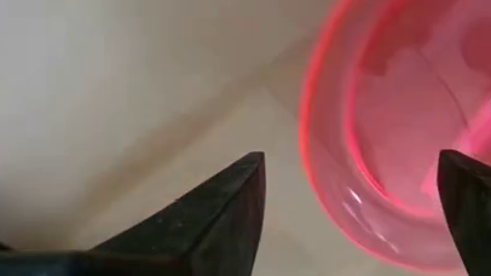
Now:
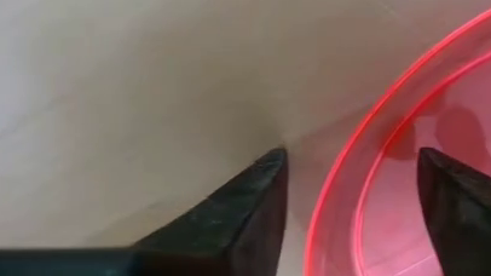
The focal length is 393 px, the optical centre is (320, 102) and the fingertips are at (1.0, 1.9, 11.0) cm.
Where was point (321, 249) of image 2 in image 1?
[316, 139]
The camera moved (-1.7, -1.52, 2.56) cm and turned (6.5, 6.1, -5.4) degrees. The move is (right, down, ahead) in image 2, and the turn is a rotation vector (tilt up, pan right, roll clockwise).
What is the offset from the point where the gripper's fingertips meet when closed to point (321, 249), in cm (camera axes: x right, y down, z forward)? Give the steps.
Same point in image 1: (316, 139)
Lens distortion: small
Corrected for the turn = (316, 139) rotated by (-6.5, -6.1, 5.4) degrees = (268, 183)
Shift in y = 183 - 249 = -66 px
Pixels from centre = 183 - 102 = 81 px
Depth = (focal length * move down - pixels from centre * move ahead) / shift = (393 * (-1.52) - 81 * 2.56) / (-66) = (-597.36 - 207.36) / (-66) = -804.72 / (-66) = 12.2 cm
Right of the camera = (x - centre x) * depth / focal length = (321 - 320) * 12.2 / 393 = 0.0 cm
Down from the camera = (y - centre y) * depth / focal length = (249 - 102) * 12.2 / 393 = 4.6 cm
From the fingertips = (right, down, depth) - fingertips = (0.0, 4.6, 12.2) - (1.0, 1.9, 11.0) = (-1.0, 2.7, 1.2) cm
Is that point where the fingertips would close? no
